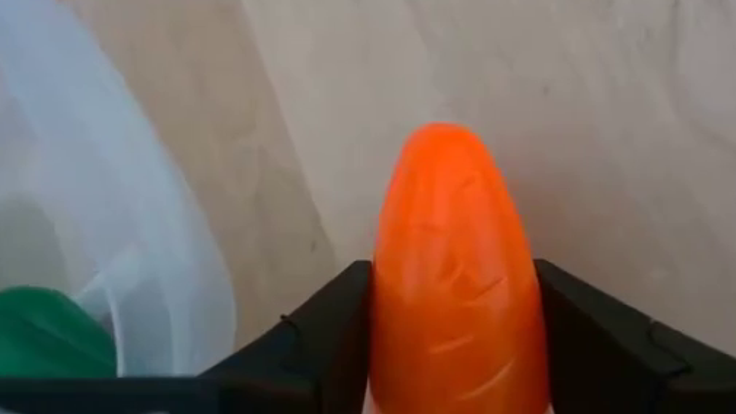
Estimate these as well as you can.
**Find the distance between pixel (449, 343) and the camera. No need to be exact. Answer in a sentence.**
Pixel (449, 343) sits 8 cm from the camera.

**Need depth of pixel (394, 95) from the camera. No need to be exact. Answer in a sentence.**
Looking through the camera, pixel (394, 95) is about 13 cm away.

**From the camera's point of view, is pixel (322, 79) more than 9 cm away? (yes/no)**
yes

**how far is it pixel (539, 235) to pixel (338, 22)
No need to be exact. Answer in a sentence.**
distance from pixel (539, 235) to pixel (338, 22) is roughly 8 cm

